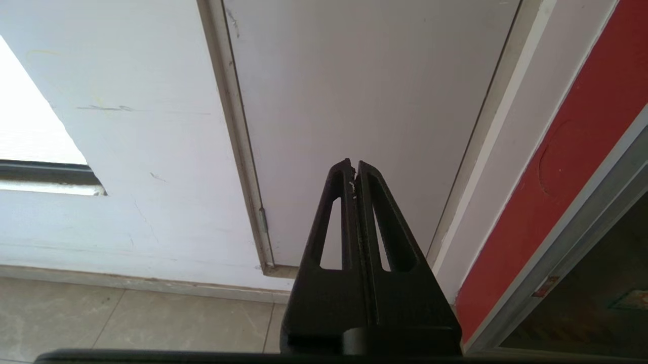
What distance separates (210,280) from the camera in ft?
4.090

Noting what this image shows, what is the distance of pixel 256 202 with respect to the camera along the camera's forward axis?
98.3 centimetres

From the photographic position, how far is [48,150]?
99.2 centimetres

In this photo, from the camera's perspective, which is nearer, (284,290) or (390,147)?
(390,147)

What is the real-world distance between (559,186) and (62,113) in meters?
1.095

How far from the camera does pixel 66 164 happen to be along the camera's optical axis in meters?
1.021

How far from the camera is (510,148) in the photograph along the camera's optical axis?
73.3 centimetres

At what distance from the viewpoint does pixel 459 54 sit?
0.641 meters

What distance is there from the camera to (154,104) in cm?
75.7

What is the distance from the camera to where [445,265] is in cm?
104.4

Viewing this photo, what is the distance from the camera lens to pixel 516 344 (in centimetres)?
97.0

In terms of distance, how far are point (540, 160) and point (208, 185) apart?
793 mm

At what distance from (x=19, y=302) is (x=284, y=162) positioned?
124.7cm

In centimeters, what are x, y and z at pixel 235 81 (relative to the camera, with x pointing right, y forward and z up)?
(-19.3, 73.1, 23.0)

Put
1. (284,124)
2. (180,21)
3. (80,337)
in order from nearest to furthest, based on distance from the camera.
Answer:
(180,21), (284,124), (80,337)

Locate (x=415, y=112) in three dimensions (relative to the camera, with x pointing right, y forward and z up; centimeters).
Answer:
(19.8, 73.3, 16.4)

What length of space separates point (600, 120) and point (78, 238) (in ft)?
4.803

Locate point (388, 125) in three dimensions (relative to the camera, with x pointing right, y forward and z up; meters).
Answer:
(0.145, 0.760, 0.141)

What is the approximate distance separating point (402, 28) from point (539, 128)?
0.350m

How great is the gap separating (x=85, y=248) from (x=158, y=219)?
0.395 meters

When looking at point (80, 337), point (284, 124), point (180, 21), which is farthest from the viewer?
point (80, 337)

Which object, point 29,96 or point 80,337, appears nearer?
point 29,96
